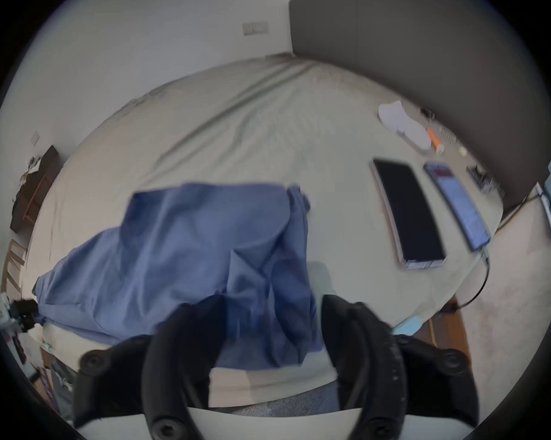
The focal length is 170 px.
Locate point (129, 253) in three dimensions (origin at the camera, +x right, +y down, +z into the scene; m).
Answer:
(-0.216, 0.048, 0.192)

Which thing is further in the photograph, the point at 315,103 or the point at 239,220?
the point at 315,103

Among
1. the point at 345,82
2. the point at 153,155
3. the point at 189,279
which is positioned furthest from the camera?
the point at 345,82

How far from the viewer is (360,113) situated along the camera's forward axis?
299mm

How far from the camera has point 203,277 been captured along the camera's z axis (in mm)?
185

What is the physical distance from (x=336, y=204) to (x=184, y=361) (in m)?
0.193

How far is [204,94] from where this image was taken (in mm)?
445

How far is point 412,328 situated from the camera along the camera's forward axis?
0.350 feet

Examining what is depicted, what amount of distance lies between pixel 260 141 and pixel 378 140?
204 mm

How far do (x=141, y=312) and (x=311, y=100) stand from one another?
0.510 meters

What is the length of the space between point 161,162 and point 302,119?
0.272 meters

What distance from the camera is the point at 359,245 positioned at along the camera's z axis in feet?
0.528

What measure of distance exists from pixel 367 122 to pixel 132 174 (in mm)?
478

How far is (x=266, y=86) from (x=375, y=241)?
504 mm

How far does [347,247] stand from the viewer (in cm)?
16.1

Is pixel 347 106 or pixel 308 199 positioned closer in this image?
pixel 308 199

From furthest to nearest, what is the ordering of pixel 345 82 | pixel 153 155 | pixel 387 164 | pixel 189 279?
pixel 345 82 → pixel 153 155 → pixel 387 164 → pixel 189 279

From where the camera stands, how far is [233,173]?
0.223 metres

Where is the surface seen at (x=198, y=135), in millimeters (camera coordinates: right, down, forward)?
(-150, -165, 290)

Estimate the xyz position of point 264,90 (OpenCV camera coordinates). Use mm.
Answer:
(-31, -357, 390)

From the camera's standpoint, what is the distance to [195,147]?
268mm

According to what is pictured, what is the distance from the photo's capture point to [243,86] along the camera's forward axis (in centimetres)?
43.2

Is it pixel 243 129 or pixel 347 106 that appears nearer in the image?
pixel 243 129
